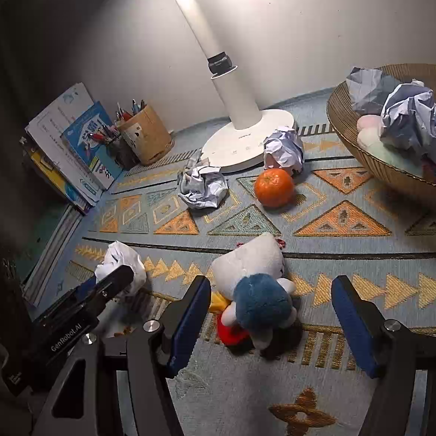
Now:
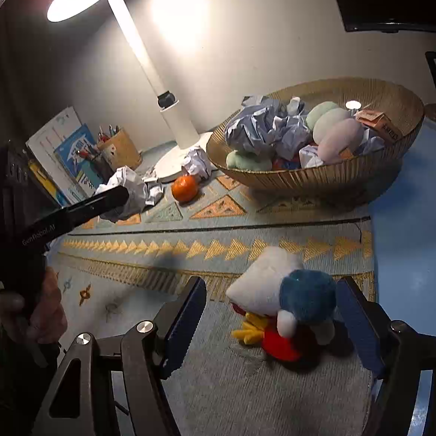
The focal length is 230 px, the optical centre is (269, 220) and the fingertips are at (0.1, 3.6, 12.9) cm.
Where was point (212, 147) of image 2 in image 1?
[347, 134]
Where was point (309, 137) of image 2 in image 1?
out of view
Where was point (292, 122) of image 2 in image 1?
out of view
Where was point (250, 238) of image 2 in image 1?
[412, 274]
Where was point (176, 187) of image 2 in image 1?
[265, 185]
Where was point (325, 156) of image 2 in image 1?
out of view
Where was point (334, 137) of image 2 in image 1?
out of view
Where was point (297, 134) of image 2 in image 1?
out of view
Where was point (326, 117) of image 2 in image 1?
out of view
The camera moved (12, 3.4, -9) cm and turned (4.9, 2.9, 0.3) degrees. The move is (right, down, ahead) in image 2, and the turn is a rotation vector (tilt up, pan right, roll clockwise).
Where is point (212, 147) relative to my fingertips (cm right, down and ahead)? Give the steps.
Match in image 1: (347, 134)
Lens distortion: significant, but it mostly cancels in the depth
With the camera's turn undone = (347, 134) rotated by (-4.9, -2.9, -0.3) degrees = (332, 157)
Parallax in x = 332 − 212 = 120 px
Pixels from centre = 332 − 269 = 63 px
Depth = (focal length × move right − pixels from centre × move ahead) / parallax = (230 × 12 − 63 × (-9)) / 120 = (2760 − (-567)) / 120 = 3327 / 120 = 27.7 cm
Right of the camera ≈ -7.2 cm
Down from the camera ≈ -9.4 cm
From the fingertips = (right, down, depth) − fingertips = (-7.2, -9.4, 27.7) − (0.1, 3.6, 12.9) = (-7.3, -13.0, 14.8) cm
Is that point where the fingertips would close? no
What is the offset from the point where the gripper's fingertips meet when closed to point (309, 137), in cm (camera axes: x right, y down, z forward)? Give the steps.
Match in image 1: out of view, so can't triangulate
Depth by eye ≈ 25.5 cm
Right of the camera ≈ 4.8 cm
Down from the camera ≈ -9.8 cm
From the fingertips = (right, down, depth) − fingertips = (4.8, -9.8, 25.5) − (0.1, 3.6, 12.9) = (4.7, -13.4, 12.6) cm
Is that point where the fingertips would close? no
